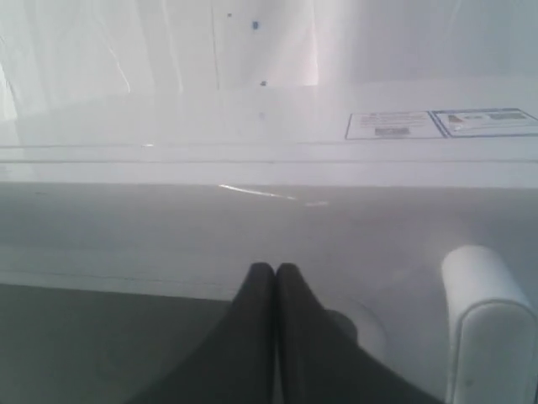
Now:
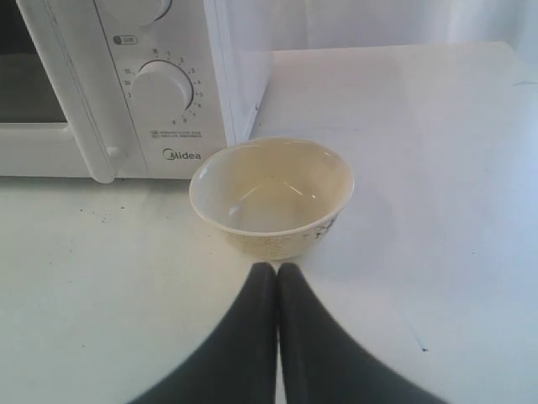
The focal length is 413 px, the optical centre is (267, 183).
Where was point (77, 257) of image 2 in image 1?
out of view
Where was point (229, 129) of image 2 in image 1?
out of view
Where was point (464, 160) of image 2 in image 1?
out of view
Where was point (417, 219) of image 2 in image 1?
out of view
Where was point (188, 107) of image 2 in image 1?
out of view
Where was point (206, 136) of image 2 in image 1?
out of view
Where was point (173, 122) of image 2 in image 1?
out of view
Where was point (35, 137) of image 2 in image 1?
out of view
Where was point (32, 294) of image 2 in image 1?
out of view
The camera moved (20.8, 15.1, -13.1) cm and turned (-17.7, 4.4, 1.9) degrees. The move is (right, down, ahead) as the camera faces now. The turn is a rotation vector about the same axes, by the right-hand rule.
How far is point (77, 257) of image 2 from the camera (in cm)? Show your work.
Match in image 1: out of view, so can't triangulate
Depth by eye ≈ 34.5 cm
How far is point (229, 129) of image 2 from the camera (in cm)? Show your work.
Match in image 1: out of view, so can't triangulate
Depth by eye ≈ 37.4 cm
